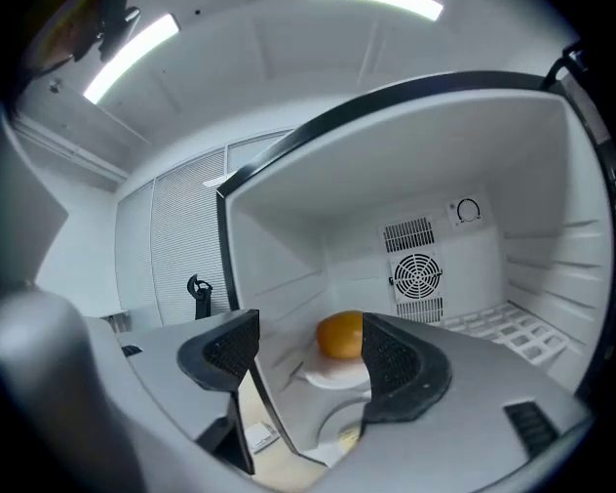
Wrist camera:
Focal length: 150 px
Between the surface at x=355, y=215 and the white plate at x=331, y=376, how far is it?
a. 23.8 cm b. 14.8 cm
-> a
If I'm looking through this camera, how far away is the surface at x=337, y=277?
a. 29.2 cm b. 7.4 cm c. 14.7 cm d. 3.7 cm
-> a
Give an estimate of the distance between the surface at x=207, y=154 and the round orange food at x=340, y=334.
a. 105.2 cm b. 329.0 cm c. 59.5 cm d. 186.1 cm
-> d
Is the surface at x=289, y=140 less than 21 cm from the camera?
a. Yes b. No
-> a
how far apart the surface at x=199, y=229 and the surface at x=337, y=277
a. 66.3 cm b. 132.1 cm
-> b
Tell me how far into the scene the round orange food at x=340, y=334 sits, measured from the camera.
a. 8.3 cm b. 16.1 cm c. 2.2 cm d. 4.3 cm
-> b
Depth reading at the surface at x=417, y=330?
a. 5.5 cm b. 10.1 cm
-> a
Guess how far the white plate at x=331, y=376 is from the lens.
a. 13.5 cm b. 6.4 cm
-> a
